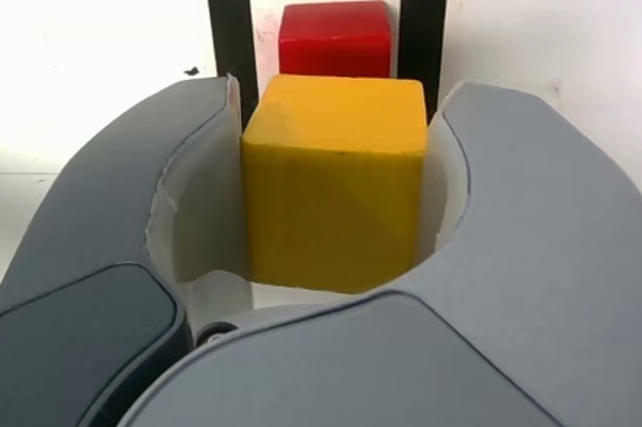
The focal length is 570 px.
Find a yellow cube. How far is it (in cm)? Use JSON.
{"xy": [334, 145], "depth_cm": 11.6}
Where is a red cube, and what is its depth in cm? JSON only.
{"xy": [334, 39], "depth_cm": 20.4}
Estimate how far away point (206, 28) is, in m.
0.247
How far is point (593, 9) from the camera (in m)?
0.220
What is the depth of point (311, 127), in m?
0.124
